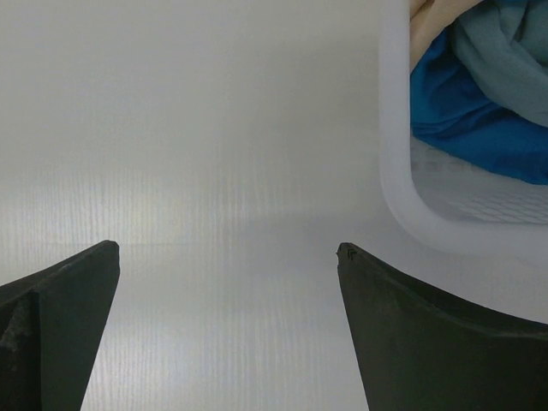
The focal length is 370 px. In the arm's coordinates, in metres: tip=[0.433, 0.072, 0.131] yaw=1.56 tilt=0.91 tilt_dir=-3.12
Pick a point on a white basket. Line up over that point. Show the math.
White basket: pixel (464, 220)
Spot straight below the gripper: (241, 235)
Gap right in the picture ~ 0.106 m
Gap up in the picture ~ 0.011 m
Picture right, in the arm's axes = (cos(yaw), sin(yaw)) = (cos(1.56), sin(1.56)) = (0.011, 1.000)
Picture up, in the arm's axes = (-sin(yaw), cos(yaw)) = (-1.000, 0.011)
Move = gap right * picture right + gap up * picture up = 0.106 * (0.011, 1.000) + 0.011 * (-1.000, 0.011) = (-0.010, 0.106) m
Target = tip + move = (0.433, 0.072) + (-0.010, 0.106) = (0.423, 0.178) m
Length of the move = sqrt((-0.010)**2 + 0.106**2) = 0.106 m
Lined up before moving (within 0.02 m)? 0.106 >= 0.02, so no
